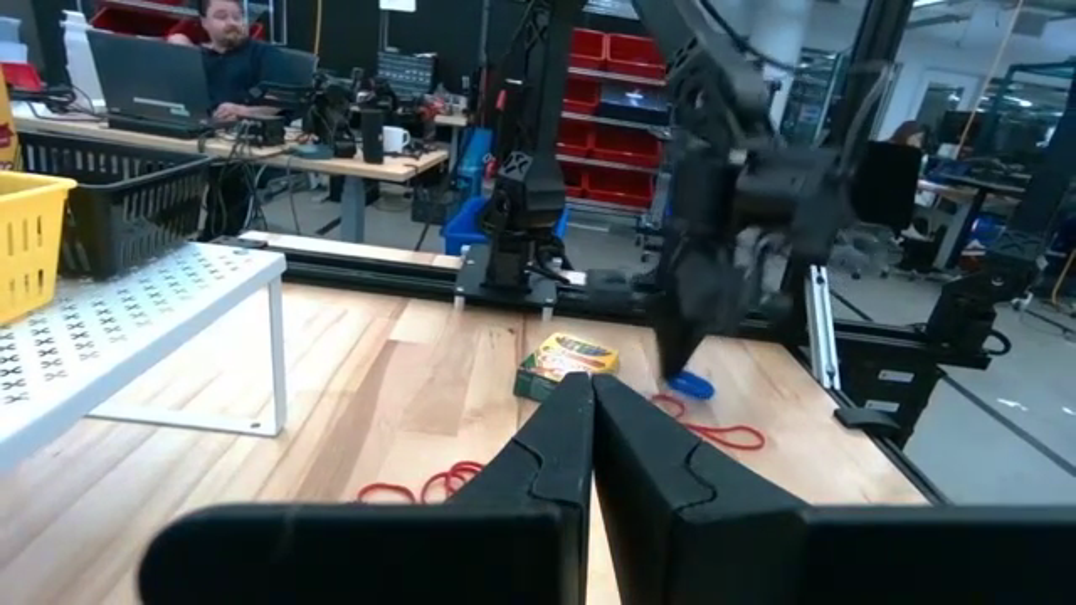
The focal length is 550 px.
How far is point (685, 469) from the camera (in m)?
0.066
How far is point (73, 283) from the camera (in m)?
0.274
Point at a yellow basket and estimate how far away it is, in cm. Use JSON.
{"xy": [31, 194], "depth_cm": 21.9}
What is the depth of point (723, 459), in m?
0.069
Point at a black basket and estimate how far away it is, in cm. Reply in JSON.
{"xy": [131, 215], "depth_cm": 27.9}
